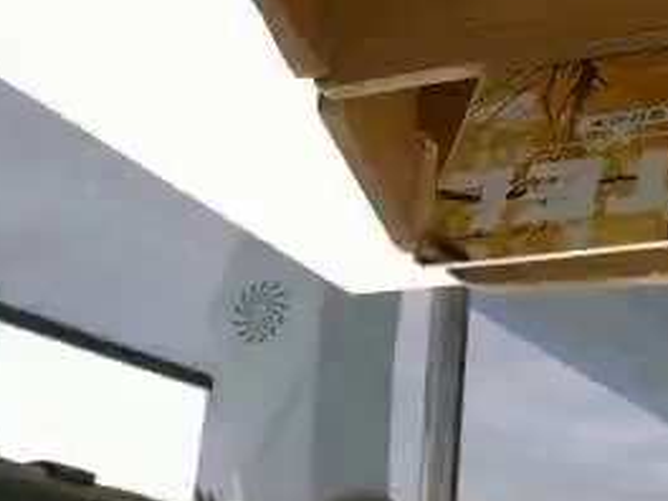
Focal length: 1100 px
Estimate how far from the lens point (231, 97) is.
42.2 cm.

By how much does the camera's distance to point (289, 395) exceed its distance to point (165, 16)?
108.4 cm.

what is distance of point (598, 142) to the camera
11.9 cm.

